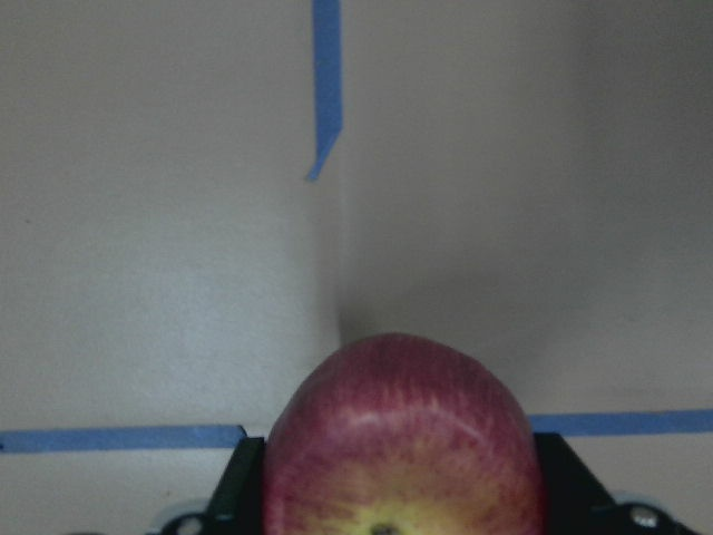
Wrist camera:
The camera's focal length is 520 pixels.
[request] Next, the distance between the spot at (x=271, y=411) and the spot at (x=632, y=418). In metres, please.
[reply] Approximately 0.144 metres.
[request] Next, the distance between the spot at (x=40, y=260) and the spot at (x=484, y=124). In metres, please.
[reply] Approximately 0.176 metres.
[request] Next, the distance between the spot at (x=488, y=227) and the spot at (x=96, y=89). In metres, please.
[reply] Approximately 0.154 metres.
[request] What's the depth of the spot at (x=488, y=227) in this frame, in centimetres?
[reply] The spot at (x=488, y=227) sits about 19.6 centimetres away.
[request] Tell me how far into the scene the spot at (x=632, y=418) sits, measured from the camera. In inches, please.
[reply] The camera is 8.1 inches from the spot at (x=632, y=418).
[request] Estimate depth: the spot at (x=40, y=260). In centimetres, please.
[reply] The spot at (x=40, y=260) sits about 19.9 centimetres away.
